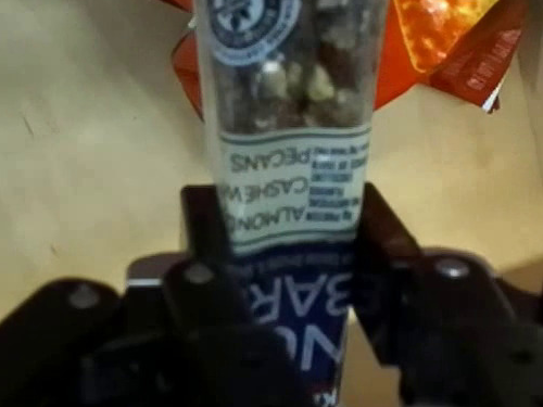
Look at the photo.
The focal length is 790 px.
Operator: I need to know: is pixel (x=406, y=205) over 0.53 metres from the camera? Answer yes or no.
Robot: No.
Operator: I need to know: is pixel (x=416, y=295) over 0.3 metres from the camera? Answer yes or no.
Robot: No.
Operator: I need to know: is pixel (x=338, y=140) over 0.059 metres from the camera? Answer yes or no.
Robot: Yes.
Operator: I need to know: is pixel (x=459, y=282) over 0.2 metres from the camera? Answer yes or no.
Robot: No.
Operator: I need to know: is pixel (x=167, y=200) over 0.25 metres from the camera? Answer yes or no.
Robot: Yes.
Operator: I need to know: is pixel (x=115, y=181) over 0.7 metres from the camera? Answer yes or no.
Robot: No.
